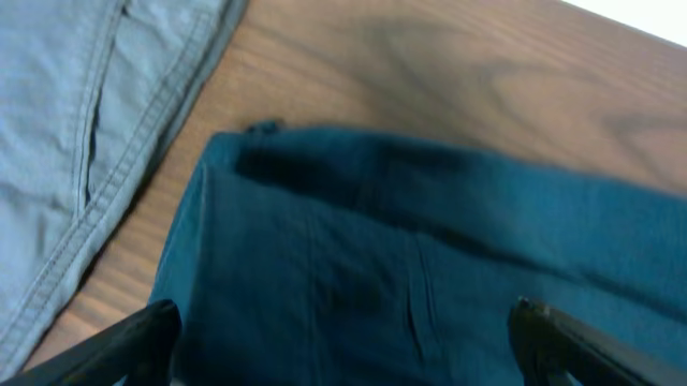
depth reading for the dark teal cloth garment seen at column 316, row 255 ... 8.5 in
